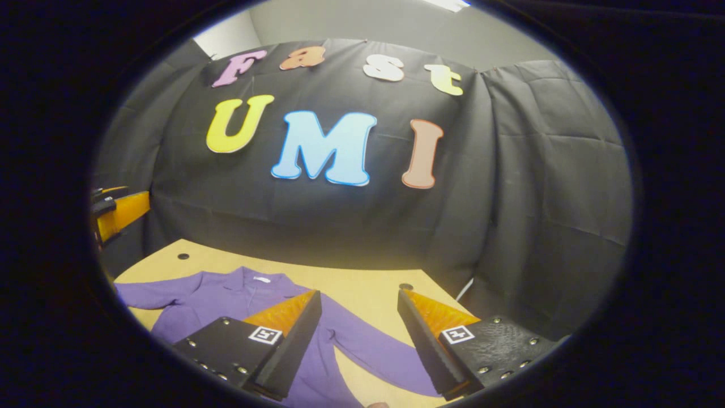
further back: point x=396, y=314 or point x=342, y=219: point x=342, y=219
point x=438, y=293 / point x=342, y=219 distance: 45.9cm
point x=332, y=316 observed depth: 36.8cm
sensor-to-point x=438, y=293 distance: 54.1cm
